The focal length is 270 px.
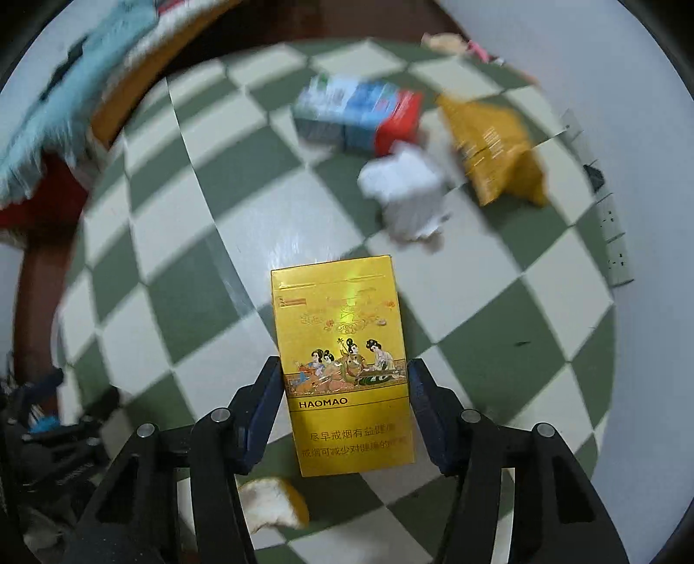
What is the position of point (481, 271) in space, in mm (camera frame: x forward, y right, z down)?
(156, 87, -15)

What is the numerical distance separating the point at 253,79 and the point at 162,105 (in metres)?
0.14

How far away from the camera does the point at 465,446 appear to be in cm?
6.1

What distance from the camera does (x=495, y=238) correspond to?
0.16 meters

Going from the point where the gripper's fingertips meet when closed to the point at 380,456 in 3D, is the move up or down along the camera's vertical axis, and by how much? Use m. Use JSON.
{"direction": "down", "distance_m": 0.037}

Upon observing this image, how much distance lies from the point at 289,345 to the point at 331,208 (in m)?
0.10

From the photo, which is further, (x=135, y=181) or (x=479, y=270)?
(x=135, y=181)

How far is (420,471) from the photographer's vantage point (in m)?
0.13

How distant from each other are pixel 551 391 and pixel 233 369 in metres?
0.22

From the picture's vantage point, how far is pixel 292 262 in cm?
16.4

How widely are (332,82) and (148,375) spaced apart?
263mm

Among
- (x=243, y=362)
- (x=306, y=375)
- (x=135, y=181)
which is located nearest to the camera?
(x=306, y=375)

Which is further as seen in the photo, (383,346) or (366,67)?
(366,67)

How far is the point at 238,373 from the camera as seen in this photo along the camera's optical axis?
15.3cm

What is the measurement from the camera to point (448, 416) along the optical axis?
0.238 ft

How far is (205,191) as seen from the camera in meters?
0.18

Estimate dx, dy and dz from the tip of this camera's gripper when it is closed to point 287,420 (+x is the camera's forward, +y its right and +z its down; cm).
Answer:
(1.6, -3.6, 3.9)

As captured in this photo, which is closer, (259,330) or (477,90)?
(259,330)

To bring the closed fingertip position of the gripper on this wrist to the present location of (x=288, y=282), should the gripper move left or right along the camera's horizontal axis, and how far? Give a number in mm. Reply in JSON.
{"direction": "left", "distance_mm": 26}

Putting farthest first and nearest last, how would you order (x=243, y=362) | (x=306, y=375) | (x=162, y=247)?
1. (x=162, y=247)
2. (x=243, y=362)
3. (x=306, y=375)

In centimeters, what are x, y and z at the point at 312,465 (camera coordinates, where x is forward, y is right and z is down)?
(10.6, -1.5, 7.9)

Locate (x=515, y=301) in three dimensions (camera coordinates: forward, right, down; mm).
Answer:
(150, 112, 4)

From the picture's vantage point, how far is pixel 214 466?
50 millimetres

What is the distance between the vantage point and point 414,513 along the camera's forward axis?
127 mm

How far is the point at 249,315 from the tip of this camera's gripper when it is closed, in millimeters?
72

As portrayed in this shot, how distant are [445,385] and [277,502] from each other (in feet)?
0.39
